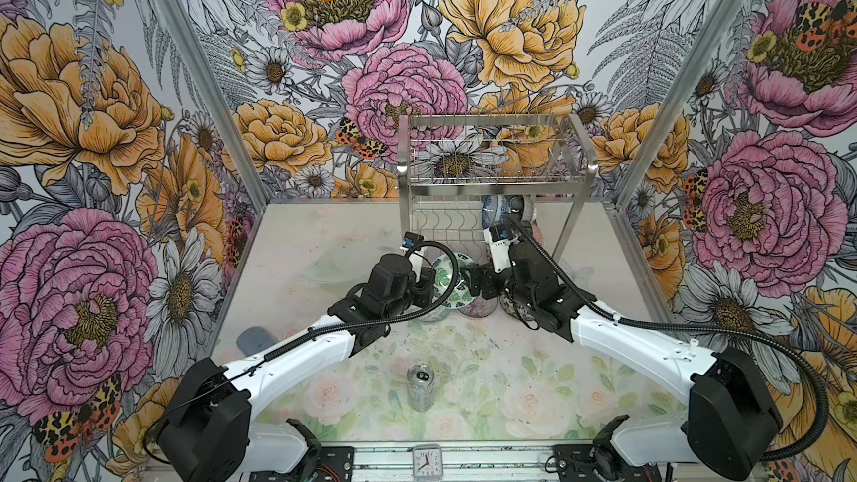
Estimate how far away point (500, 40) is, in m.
0.891
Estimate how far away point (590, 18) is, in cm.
86.1
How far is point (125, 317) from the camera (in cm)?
69.8
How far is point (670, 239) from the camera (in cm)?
104.9
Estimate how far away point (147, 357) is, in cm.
74.9
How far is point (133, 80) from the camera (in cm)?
71.8
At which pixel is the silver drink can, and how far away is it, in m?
(420, 375), 0.728 m
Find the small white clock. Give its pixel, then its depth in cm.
(427, 460), 74.3 cm
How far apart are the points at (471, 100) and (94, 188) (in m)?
0.824
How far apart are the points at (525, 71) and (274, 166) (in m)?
0.777
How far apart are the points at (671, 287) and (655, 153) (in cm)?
38.7
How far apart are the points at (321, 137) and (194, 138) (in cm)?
31.3
